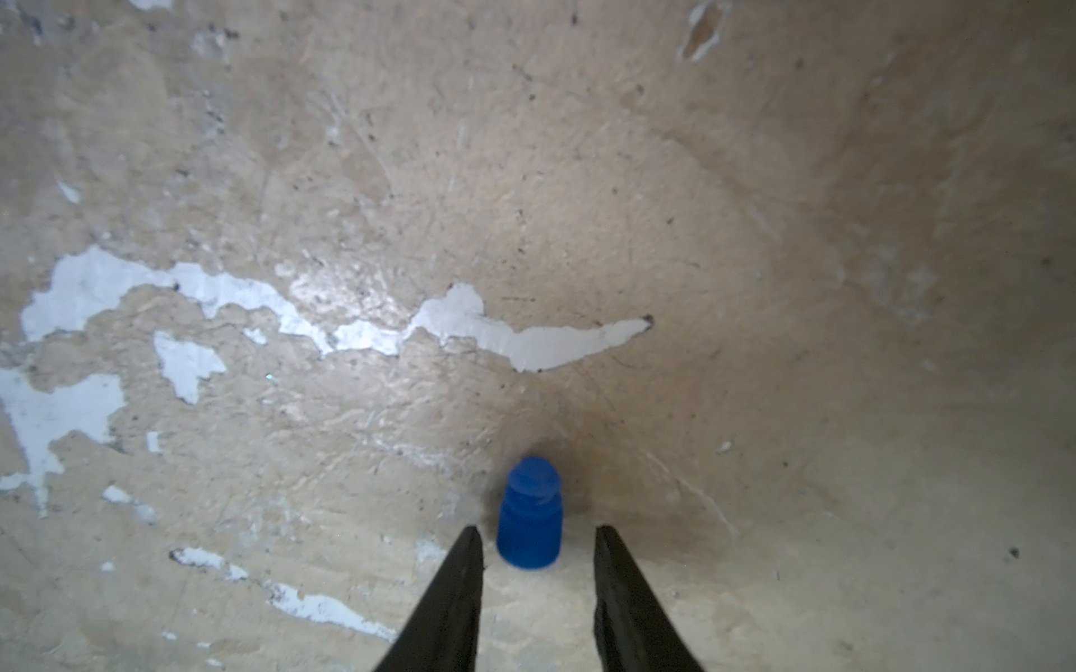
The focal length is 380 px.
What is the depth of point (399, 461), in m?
0.096
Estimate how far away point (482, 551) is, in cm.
9.7
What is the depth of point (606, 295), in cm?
8.4
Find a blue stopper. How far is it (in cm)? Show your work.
Pixel: (532, 512)
Endpoints: (500, 510), (562, 515)
Span in the image = sqrt((562 - 500)**2 + (515 - 510)**2) = 62 px
Physical span ~ 1.5 cm
Distance from the camera = focal length * physical span / span in the image = 380 * 1.5 / 62 = 9.2 cm
